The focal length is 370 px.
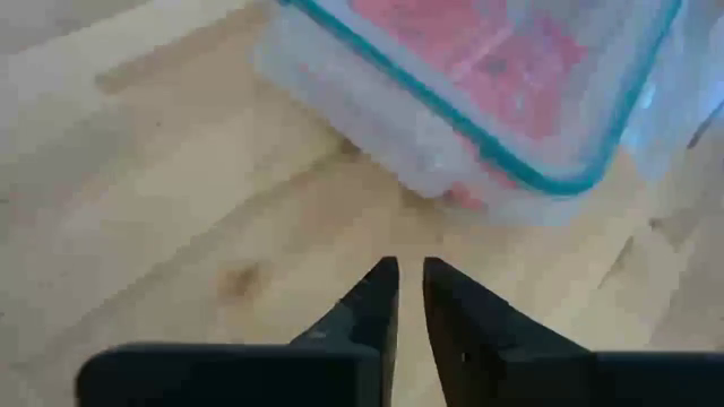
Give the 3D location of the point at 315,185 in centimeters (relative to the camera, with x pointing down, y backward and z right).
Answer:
(-1.2, -21.1, -2.9)

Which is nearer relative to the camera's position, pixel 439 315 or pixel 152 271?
pixel 439 315

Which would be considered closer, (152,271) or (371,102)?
(152,271)

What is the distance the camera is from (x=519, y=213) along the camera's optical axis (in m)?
0.25

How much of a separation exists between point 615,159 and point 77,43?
36.7cm

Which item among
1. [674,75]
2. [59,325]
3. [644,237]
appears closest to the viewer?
[59,325]

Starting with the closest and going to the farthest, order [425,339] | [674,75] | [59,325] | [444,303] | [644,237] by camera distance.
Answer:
[444,303] → [59,325] → [425,339] → [644,237] → [674,75]

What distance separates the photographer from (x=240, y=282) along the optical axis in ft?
0.60

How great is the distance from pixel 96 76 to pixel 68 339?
0.441 feet

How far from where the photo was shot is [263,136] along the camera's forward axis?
211 mm

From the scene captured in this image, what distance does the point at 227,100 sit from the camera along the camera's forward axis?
0.21 m

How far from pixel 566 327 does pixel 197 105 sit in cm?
26.0

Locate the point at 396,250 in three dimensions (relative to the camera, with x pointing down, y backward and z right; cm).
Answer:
(2.5, -21.3, 1.8)

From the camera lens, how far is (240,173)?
0.659 feet

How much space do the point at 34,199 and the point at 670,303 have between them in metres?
0.39

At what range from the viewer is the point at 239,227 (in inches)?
7.52

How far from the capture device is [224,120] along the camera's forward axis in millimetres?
208

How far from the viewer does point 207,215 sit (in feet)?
0.62

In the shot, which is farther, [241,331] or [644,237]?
[644,237]

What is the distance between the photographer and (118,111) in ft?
0.63

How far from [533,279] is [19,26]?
0.33 metres

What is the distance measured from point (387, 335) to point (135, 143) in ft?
0.61

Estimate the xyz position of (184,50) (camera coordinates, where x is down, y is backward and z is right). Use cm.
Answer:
(-9.3, -21.4, -10.6)
